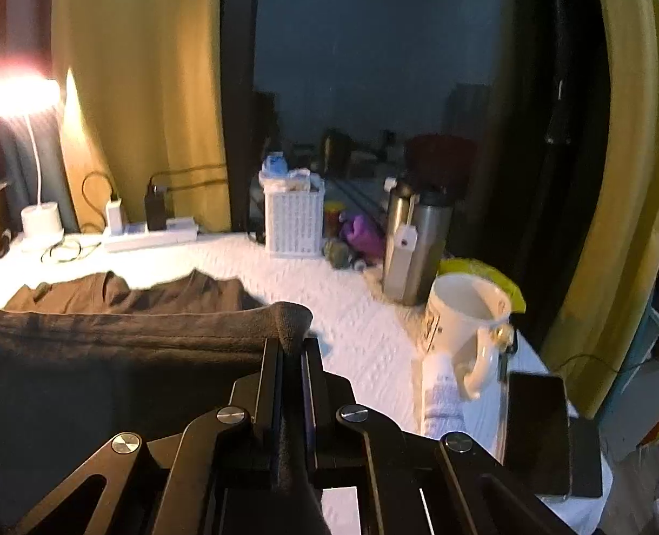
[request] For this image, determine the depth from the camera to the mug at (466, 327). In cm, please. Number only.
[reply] 32.5
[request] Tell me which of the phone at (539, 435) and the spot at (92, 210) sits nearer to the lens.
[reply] phone at (539, 435)
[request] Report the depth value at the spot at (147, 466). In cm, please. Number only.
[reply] 5.8
